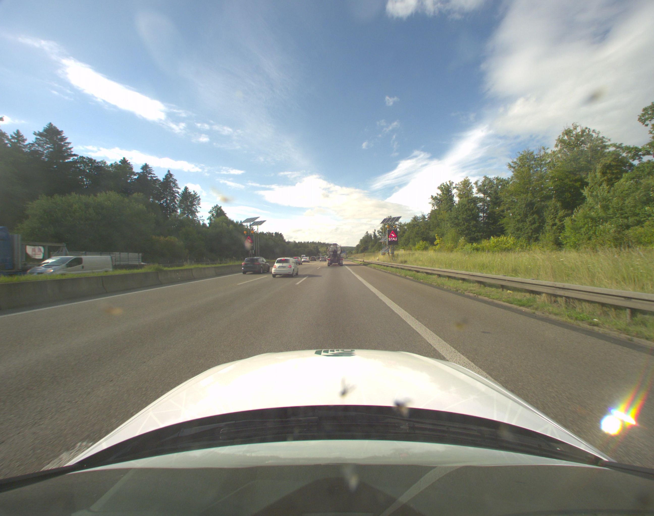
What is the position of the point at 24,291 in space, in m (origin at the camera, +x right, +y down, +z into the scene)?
(-10.50, 1.20, 8.36)

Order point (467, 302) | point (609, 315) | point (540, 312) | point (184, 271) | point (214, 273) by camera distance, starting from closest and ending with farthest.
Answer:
point (609, 315), point (540, 312), point (467, 302), point (184, 271), point (214, 273)

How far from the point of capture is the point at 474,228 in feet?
198

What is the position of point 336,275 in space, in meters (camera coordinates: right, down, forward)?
(0.39, 1.51, 19.63)

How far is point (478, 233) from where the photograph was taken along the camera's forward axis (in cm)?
6069

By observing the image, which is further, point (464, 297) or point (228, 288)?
point (228, 288)

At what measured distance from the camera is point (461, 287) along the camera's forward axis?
10447mm

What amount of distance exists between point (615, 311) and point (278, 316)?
24.2 feet

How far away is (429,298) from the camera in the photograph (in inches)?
333

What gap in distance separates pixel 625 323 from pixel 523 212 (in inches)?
2148

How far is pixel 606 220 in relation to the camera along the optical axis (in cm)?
3589

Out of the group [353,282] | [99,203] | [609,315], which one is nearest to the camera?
[609,315]

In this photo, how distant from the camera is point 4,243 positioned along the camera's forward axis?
1667cm

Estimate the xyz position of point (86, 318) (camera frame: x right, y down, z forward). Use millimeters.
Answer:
(-6501, 1618, 6494)

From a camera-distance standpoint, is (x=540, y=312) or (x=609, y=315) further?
(x=540, y=312)

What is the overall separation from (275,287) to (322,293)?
3.47 meters

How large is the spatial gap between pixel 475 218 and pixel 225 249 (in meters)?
71.7

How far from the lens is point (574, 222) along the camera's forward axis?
39406 mm

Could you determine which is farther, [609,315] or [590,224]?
[590,224]

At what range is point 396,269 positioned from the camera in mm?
21796

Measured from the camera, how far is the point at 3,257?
652 inches

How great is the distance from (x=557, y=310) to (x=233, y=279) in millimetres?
17172

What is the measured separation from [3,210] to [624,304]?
79864 mm
